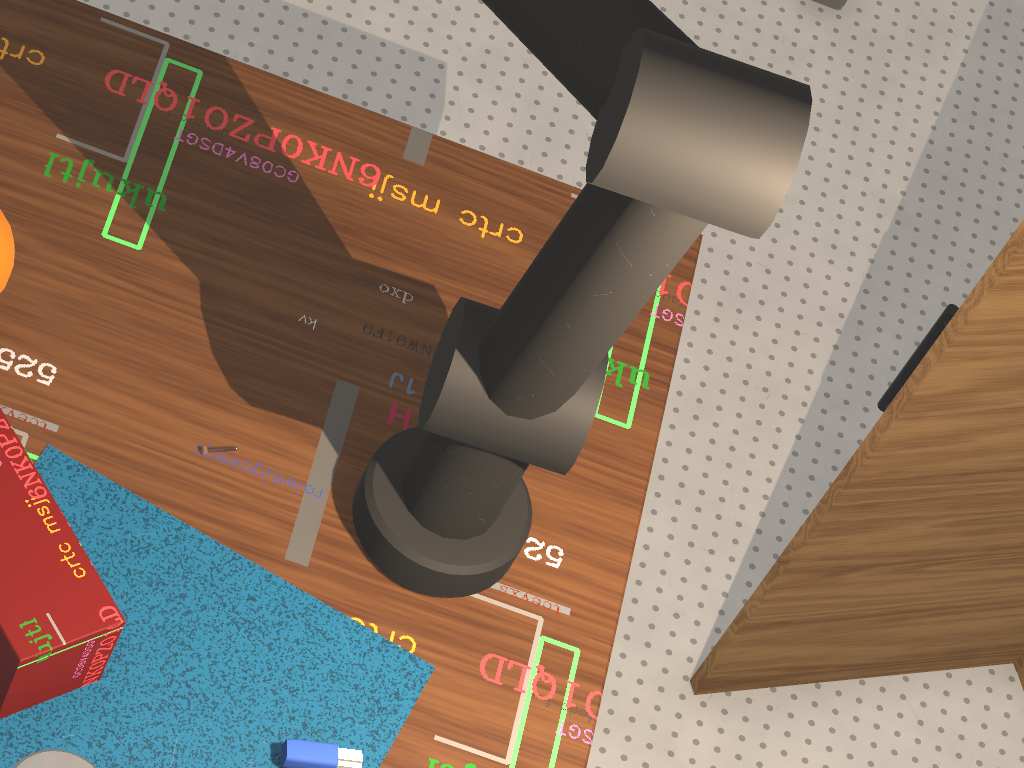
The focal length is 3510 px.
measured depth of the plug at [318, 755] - 2.0 m
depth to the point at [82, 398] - 2.1 m
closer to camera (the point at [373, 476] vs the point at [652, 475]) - the point at [373, 476]
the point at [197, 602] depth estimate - 2.0 m
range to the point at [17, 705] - 2.0 m
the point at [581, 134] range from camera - 3.3 m
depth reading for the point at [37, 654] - 1.9 m
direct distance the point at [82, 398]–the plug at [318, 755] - 0.3 m
